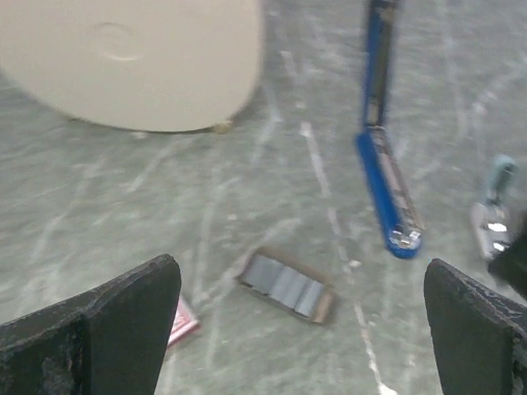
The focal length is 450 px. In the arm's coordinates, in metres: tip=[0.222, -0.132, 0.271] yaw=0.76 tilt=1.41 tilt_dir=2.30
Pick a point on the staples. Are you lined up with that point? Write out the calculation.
Staples: pixel (286, 284)
Going straight down, the gripper lands at: (250, 384)
Error right in the picture: about 0.026 m
Error up in the picture: about 0.088 m
Picture right, in the arm's axes = (cos(yaw), sin(yaw)) = (cos(0.76), sin(0.76)) = (0.725, 0.689)
Picture up, in the arm's axes = (-sin(yaw), cos(yaw)) = (-0.689, 0.725)
Move = error right * picture right + error up * picture up = 0.026 * (0.725, 0.689) + 0.088 * (-0.689, 0.725) = (-0.042, 0.082) m
New position = tip + move = (0.222, -0.132) + (-0.042, 0.082) = (0.180, -0.050) m
Distance to move = sqrt((-0.042)^2 + 0.082^2) = 0.092 m
Lined up (within 0.02 m)? 0.092 >= 0.02, so no
